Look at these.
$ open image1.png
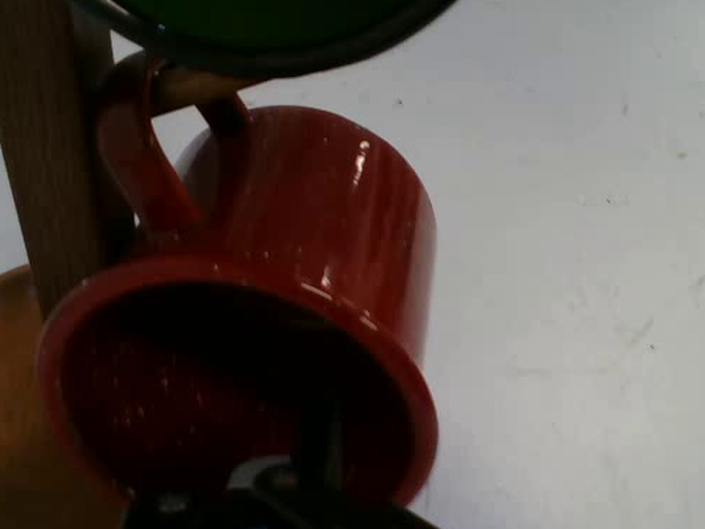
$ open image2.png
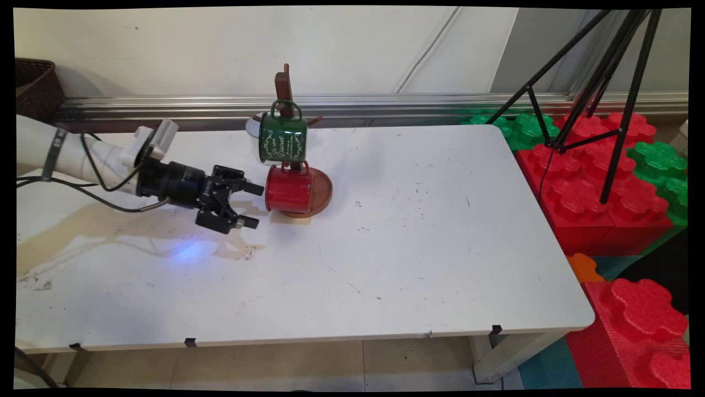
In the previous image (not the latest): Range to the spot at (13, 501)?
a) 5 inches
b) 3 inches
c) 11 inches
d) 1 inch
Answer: c
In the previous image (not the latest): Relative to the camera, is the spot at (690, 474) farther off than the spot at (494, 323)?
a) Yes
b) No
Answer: b
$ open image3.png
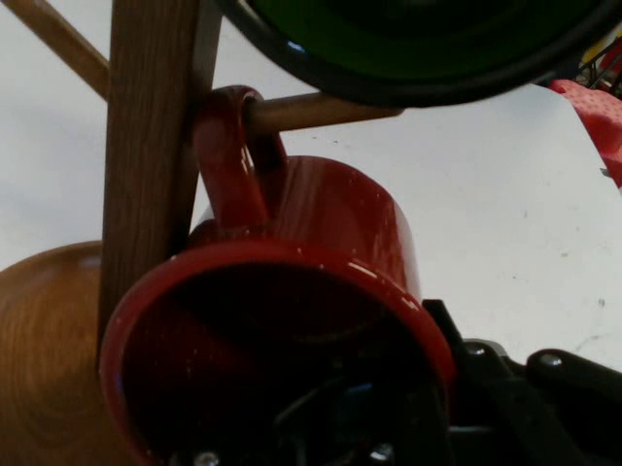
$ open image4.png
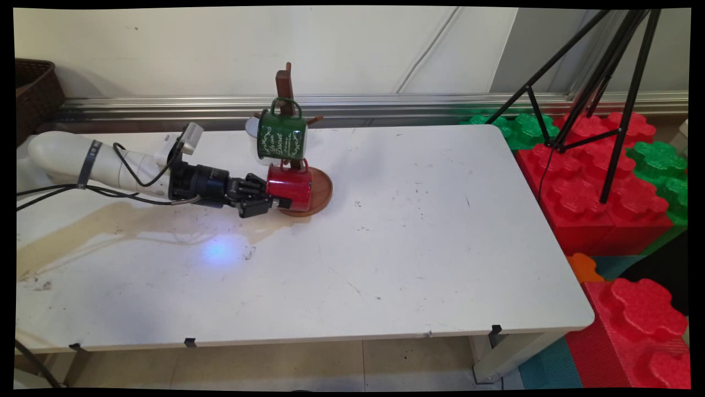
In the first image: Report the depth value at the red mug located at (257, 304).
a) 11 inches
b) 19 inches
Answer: a
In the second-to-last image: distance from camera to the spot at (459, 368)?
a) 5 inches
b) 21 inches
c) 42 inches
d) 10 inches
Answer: a
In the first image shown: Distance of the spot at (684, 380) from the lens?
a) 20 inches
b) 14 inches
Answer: b
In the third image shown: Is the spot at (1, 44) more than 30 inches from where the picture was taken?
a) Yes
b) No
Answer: b
